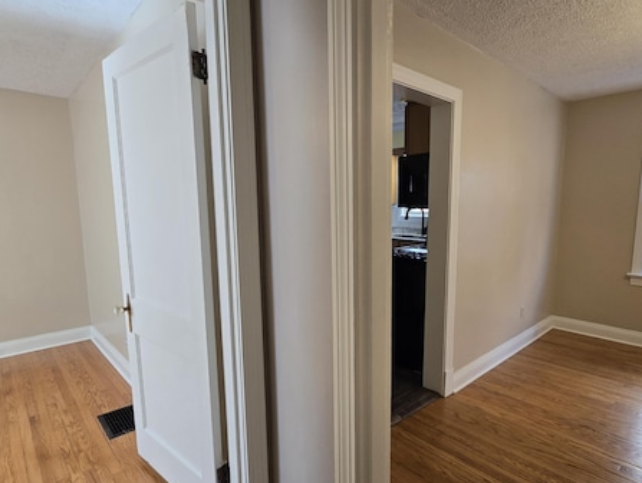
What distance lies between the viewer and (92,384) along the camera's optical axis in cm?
293

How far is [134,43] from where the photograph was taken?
1674mm

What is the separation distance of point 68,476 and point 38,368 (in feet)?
5.63

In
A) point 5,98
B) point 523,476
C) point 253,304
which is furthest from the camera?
point 5,98

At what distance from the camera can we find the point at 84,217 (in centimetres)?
374

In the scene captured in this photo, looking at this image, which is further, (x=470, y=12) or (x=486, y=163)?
(x=486, y=163)

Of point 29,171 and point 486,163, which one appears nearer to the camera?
point 486,163

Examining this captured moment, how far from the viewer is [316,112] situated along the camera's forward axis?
109cm

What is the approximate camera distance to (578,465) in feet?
6.20

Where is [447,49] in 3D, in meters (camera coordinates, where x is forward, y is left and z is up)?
(2.26, -0.78, 1.18)

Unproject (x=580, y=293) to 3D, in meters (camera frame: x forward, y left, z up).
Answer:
(3.77, -2.76, -0.56)

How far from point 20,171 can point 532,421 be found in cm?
463

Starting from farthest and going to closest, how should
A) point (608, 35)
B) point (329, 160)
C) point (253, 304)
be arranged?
point (608, 35), point (253, 304), point (329, 160)

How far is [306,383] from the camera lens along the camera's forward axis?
1.26 m

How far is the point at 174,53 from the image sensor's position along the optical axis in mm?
1438

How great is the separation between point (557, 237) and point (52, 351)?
522cm

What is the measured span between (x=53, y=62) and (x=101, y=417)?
254 centimetres

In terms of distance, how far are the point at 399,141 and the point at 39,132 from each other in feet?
12.4

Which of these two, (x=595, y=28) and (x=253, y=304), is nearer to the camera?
(x=253, y=304)

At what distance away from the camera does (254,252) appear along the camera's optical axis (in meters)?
1.32

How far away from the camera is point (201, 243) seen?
1.40 metres

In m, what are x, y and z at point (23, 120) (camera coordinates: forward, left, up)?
(3.53, 2.68, 1.09)

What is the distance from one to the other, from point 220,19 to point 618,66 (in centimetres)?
308
